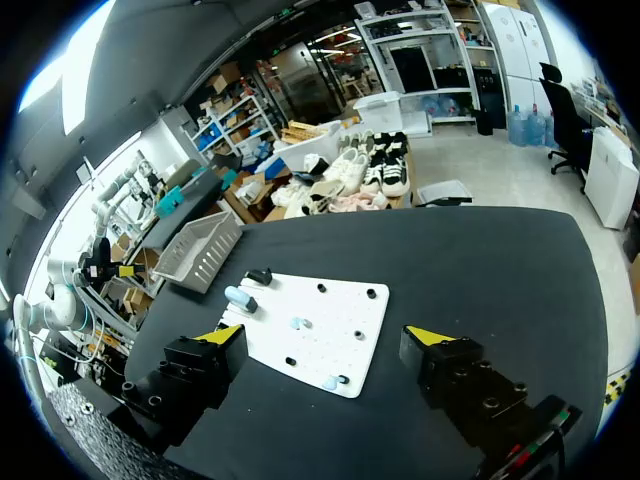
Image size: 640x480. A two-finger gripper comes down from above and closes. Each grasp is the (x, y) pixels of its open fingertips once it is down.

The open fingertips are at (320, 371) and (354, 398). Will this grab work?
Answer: Yes

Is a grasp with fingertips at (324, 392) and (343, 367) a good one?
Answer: Yes

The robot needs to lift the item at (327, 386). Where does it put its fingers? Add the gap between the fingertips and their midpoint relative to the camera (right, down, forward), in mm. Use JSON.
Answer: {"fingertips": [[327, 373], [350, 393]], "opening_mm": 39, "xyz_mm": [16, 155, 212]}

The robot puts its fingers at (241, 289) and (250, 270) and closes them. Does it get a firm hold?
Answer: No

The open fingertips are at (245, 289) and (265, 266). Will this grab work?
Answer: Yes

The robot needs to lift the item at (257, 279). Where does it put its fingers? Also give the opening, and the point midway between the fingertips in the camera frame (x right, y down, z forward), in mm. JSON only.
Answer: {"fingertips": [[263, 292], [277, 268]], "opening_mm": 54, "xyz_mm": [-100, 54, 377]}

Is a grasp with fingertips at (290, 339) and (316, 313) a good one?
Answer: Yes

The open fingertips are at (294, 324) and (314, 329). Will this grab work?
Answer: Yes

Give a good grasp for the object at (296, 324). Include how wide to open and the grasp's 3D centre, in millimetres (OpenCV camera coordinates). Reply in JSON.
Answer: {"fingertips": [[287, 334], [322, 320]], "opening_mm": 57, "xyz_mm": [-28, 107, 282]}

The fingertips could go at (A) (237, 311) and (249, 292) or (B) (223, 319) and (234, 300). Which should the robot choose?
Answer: A

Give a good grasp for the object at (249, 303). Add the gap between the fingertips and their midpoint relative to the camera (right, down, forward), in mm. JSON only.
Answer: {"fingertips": [[238, 312], [249, 290]], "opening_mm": 45, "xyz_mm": [-138, 87, 337]}

